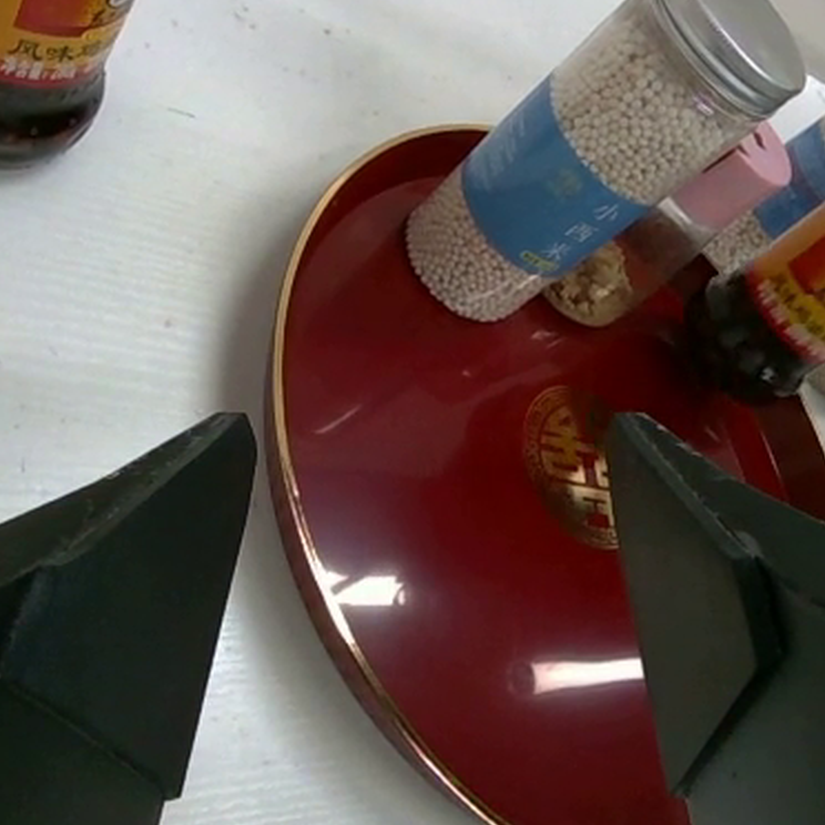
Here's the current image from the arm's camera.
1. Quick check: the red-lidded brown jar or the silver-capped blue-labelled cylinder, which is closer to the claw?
The silver-capped blue-labelled cylinder
